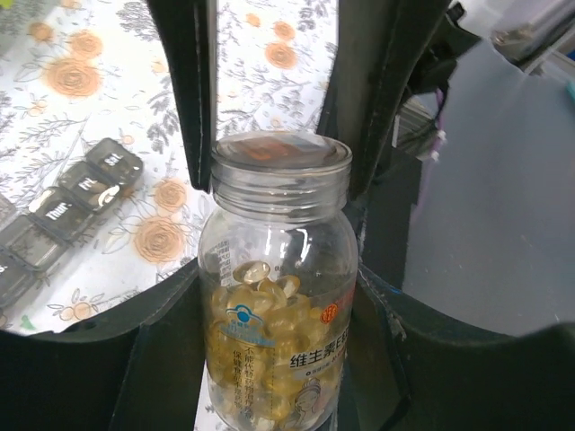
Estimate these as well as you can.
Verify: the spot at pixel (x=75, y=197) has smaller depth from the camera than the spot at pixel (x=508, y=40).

Yep

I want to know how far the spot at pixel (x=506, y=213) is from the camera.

Its depth is about 453 mm.

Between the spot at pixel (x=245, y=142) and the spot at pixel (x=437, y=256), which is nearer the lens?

The spot at pixel (x=245, y=142) sits closer.

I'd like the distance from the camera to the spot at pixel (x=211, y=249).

Estimated at 101 mm.

